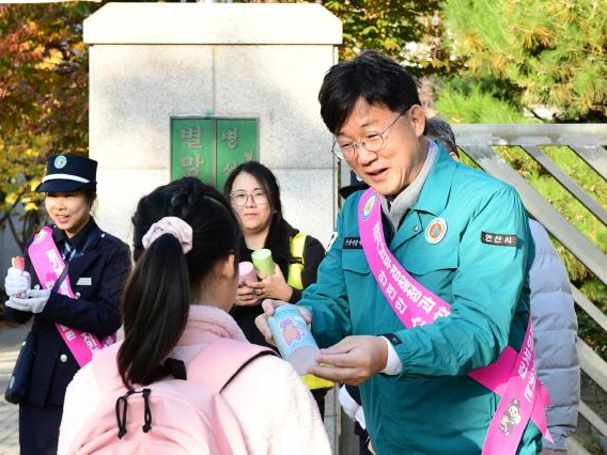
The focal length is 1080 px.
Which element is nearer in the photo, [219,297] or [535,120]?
[219,297]

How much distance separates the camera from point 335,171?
22.3 feet

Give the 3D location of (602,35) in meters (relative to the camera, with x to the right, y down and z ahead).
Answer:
(2.26, -1.45, 8.15)

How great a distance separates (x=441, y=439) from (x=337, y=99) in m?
0.90

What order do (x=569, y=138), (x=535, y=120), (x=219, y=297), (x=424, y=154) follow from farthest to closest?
(x=535, y=120)
(x=569, y=138)
(x=424, y=154)
(x=219, y=297)

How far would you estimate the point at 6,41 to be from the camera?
13.8 metres

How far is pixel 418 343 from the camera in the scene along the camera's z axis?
2.43m

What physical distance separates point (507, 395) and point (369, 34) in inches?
438

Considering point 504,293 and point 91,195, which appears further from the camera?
point 91,195

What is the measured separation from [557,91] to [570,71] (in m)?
0.19

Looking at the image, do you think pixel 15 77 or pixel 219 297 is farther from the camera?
pixel 15 77

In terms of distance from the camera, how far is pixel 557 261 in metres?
3.66

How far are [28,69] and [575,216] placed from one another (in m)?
8.39

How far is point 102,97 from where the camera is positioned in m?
6.84

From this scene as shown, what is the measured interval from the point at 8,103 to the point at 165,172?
814 cm

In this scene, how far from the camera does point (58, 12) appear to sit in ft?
47.1

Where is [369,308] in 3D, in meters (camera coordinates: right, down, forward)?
(0.17, 0.21, 2.86)

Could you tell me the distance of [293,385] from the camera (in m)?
2.21

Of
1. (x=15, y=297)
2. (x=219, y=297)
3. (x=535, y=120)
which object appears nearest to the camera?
(x=219, y=297)

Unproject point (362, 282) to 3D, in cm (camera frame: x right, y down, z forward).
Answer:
(16, 15, 291)

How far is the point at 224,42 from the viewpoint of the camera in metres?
6.81

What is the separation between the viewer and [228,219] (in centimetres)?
245

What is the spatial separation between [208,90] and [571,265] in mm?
3124
